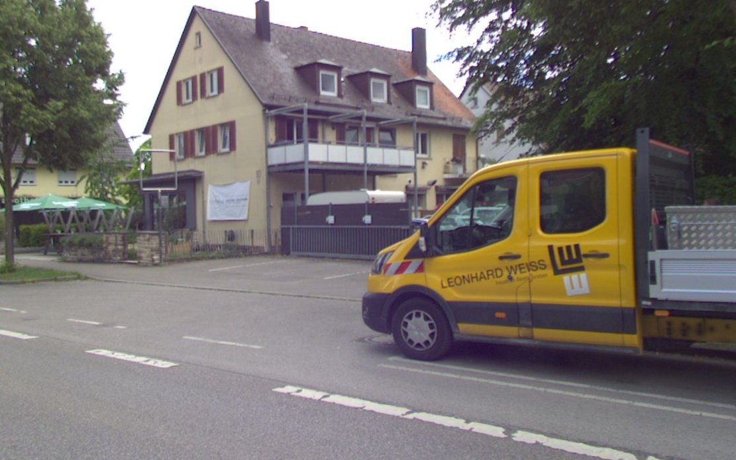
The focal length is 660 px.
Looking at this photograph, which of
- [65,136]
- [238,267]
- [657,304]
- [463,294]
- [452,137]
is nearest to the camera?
[657,304]

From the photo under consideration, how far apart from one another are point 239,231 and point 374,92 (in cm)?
1106

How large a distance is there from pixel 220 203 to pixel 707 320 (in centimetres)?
2624

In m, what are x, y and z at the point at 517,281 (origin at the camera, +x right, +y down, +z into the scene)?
(1.46, 0.50, 6.87)

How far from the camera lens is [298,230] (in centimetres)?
2480

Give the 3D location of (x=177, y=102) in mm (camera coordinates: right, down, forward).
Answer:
(-9815, -6424, 33036)

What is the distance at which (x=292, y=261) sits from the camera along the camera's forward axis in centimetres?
2299

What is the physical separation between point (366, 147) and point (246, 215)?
20.0 ft

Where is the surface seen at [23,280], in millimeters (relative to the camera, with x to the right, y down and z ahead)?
(-10119, 1456, 18294)

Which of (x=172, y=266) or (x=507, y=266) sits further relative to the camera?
(x=172, y=266)

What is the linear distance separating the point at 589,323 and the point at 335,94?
26975mm

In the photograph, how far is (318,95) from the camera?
1231 inches

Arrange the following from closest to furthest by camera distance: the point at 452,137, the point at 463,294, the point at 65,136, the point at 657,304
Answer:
the point at 657,304, the point at 463,294, the point at 65,136, the point at 452,137

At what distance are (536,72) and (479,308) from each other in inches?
377

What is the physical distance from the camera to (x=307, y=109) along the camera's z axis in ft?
87.0

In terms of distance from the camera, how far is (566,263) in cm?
658

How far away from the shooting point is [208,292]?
16.0 meters

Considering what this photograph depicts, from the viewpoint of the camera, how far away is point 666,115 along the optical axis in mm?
12096

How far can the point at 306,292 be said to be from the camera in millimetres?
14937

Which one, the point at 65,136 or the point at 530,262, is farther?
the point at 65,136

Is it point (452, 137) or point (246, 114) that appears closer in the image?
point (246, 114)

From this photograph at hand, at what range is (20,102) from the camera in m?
17.0

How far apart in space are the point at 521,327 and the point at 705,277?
5.48 ft
